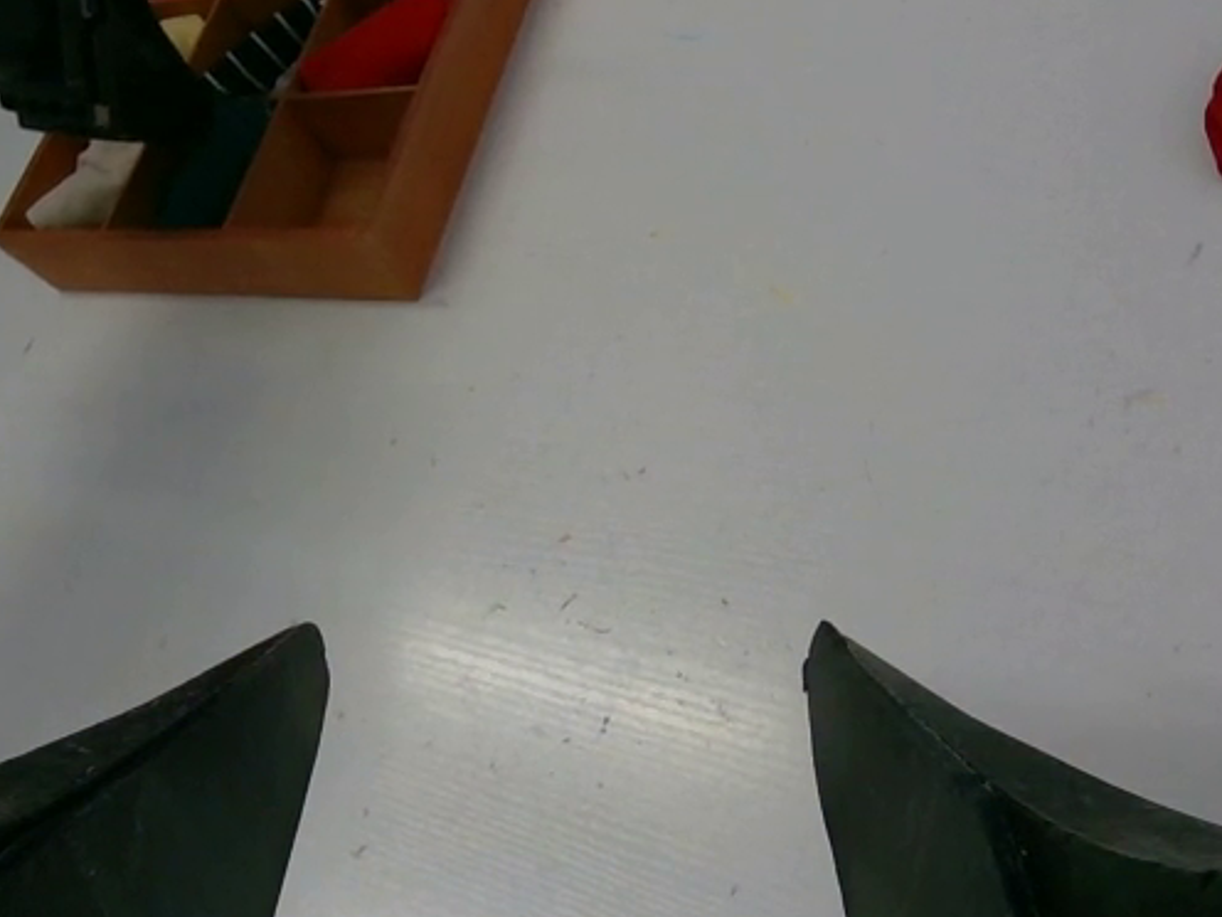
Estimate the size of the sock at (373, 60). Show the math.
True span ≈ 7.3 cm
Endpoints: (328, 90), (448, 12)
Span in the image = √((448 - 328)² + (90 - 12)²) = 143 px
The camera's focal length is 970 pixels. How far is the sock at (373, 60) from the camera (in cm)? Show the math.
Depth = focal length × true span / span in the image = 970 × 7.3 / 143 = 49.5 cm
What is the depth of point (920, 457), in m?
0.36
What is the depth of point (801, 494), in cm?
36.9
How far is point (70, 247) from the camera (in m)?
0.52
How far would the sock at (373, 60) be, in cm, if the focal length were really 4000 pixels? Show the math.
Depth = focal length × true span / span in the image = 4000 × 7.3 / 143 = 204.2 cm
